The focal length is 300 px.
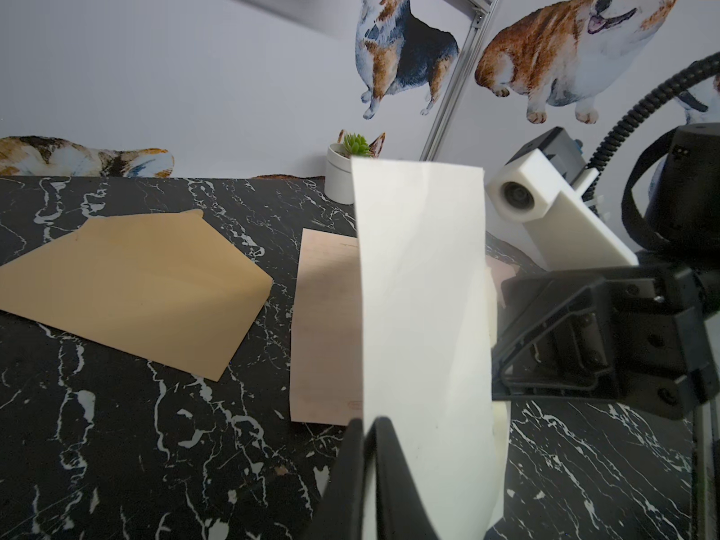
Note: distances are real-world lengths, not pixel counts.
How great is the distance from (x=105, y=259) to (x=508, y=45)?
832 mm

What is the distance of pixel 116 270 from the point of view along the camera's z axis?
0.315 m

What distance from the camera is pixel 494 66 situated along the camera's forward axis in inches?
27.19

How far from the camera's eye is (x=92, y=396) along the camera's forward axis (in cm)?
22.6

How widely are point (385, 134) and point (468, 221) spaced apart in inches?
26.58

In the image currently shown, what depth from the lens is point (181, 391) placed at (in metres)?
0.246

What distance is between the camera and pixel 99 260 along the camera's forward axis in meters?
0.317

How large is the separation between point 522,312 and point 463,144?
0.732 meters

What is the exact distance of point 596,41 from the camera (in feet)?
1.816

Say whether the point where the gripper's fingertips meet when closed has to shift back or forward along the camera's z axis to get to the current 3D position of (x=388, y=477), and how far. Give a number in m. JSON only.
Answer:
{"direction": "back", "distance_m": 0.032}

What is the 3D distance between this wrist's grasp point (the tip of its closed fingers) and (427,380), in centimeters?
2.5

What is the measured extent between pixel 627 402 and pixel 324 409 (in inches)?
8.23

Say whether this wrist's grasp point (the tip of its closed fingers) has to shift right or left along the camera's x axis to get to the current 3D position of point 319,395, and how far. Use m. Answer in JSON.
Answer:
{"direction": "left", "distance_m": 0.040}

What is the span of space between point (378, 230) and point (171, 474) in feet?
0.253

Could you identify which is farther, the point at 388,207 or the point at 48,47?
the point at 48,47

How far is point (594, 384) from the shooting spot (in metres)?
0.152

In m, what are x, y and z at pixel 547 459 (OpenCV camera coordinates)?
(0.050, 0.047, 0.080)

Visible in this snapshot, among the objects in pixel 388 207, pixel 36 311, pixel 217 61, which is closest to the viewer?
pixel 388 207

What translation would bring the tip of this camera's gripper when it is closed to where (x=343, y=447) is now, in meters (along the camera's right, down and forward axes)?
(-0.008, -0.009, -0.024)

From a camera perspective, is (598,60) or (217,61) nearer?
(217,61)

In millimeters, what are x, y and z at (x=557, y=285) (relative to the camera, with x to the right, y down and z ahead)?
(109, 8, 162)

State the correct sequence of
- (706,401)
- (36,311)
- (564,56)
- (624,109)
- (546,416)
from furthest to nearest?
(564,56)
(624,109)
(546,416)
(36,311)
(706,401)

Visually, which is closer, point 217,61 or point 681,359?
point 681,359

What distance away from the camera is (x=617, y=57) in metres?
0.537

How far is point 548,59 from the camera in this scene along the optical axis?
613 mm

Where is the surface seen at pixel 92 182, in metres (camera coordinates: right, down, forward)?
(-0.352, -0.108, 0.410)

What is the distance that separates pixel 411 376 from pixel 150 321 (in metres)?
0.277
